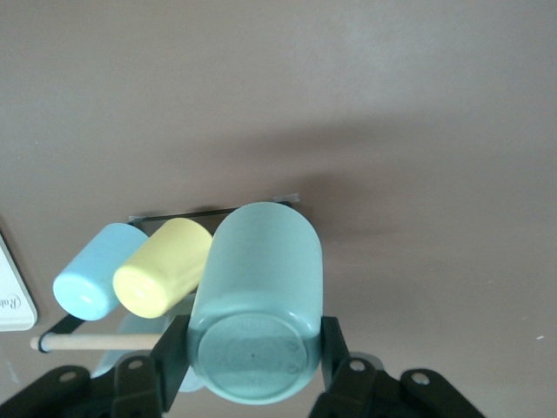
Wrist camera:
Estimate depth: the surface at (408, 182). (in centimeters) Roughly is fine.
Around 38 centimeters.
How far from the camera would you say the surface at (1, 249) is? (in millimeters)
Close to 509 millimeters.
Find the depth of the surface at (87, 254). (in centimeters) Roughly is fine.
Roughly 32 centimeters from the viewpoint.
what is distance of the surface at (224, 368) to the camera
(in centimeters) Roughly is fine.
Around 14 centimeters.
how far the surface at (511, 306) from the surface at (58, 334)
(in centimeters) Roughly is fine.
Roughly 50 centimeters in a straight line.
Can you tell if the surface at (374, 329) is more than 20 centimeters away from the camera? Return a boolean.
true
